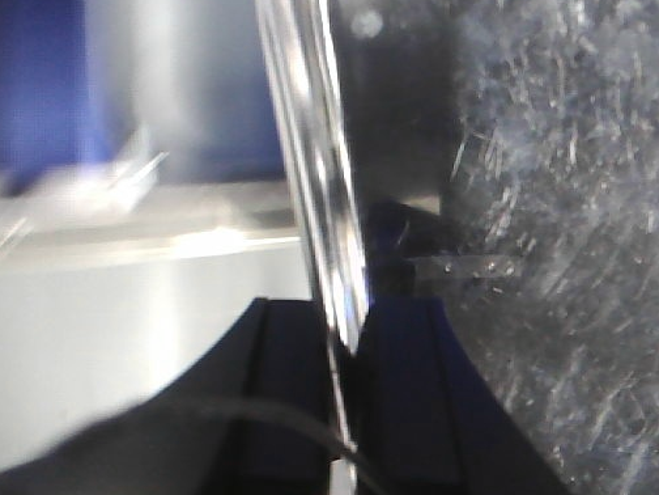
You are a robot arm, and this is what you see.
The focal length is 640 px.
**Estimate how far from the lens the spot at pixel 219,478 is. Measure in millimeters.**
Approx. 66 mm.

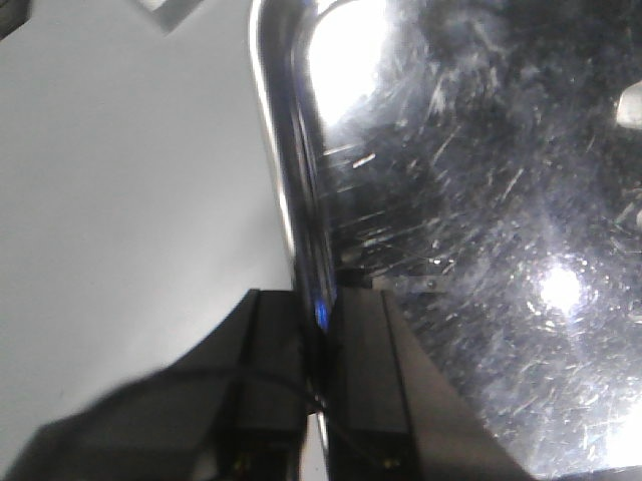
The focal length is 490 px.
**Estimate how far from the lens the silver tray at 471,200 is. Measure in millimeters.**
Approx. 143 mm.

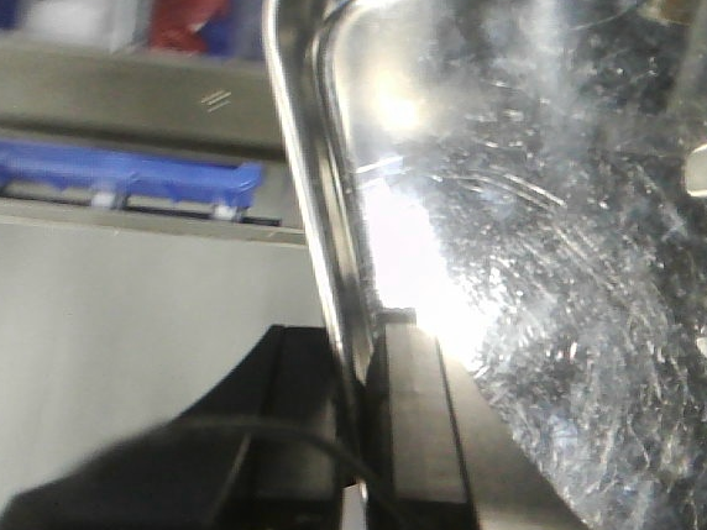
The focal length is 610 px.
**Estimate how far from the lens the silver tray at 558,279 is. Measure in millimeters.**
Approx. 166 mm.

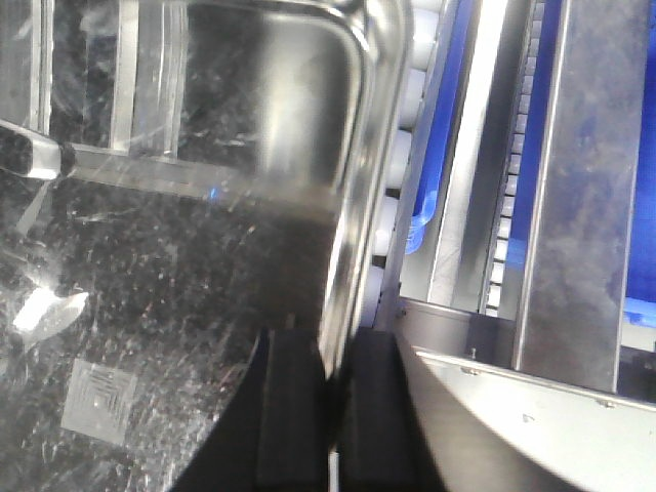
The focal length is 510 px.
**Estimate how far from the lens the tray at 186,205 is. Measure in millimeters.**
Approx. 167 mm.

